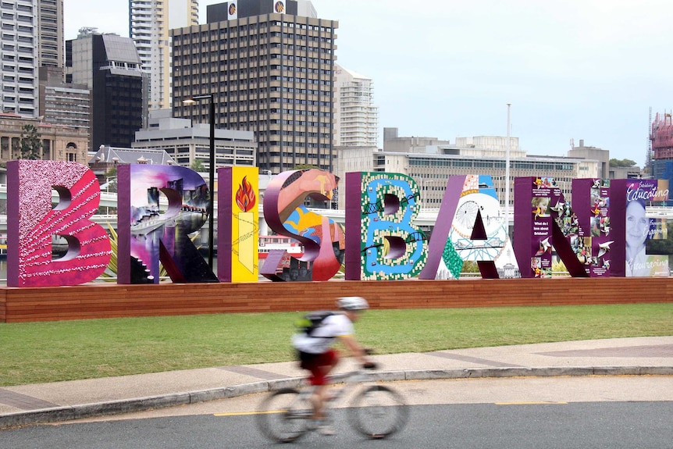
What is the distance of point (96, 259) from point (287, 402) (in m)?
14.5

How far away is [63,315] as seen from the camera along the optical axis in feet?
78.2

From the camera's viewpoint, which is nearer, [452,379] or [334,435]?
[334,435]

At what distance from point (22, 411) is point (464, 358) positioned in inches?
318

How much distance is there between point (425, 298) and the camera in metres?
28.6

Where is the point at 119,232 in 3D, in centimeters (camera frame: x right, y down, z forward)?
(-546, 20, 2505)

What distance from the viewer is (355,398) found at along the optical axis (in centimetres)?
1151

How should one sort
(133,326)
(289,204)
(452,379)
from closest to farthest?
(452,379) → (133,326) → (289,204)

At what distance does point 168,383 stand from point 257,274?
40.2 feet

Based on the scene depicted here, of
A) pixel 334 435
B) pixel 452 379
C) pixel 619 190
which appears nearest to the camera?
pixel 334 435

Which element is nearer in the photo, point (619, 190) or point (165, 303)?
point (165, 303)

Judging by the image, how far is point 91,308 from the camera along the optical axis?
79.6 feet

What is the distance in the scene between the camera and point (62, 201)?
24297 mm

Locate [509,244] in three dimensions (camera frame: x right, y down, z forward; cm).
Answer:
(538, 63, 3091)

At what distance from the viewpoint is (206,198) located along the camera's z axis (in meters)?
26.6

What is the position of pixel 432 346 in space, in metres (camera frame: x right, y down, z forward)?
(1.85, 2.36, 19.23)

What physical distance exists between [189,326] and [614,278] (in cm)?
1506

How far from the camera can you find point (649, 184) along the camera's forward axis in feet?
108

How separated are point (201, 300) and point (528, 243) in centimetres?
1045

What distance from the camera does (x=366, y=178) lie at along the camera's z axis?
2811 centimetres

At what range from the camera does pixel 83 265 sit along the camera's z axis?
964 inches

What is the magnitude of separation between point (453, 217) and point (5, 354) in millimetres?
15234
